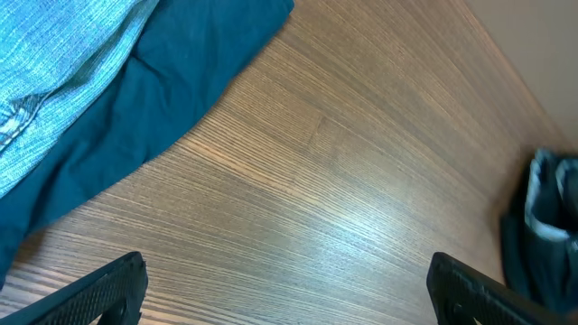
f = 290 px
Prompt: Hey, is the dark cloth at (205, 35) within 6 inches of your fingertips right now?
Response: Nope

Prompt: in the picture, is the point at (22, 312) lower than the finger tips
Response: Yep

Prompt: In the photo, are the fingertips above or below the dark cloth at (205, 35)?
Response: Below

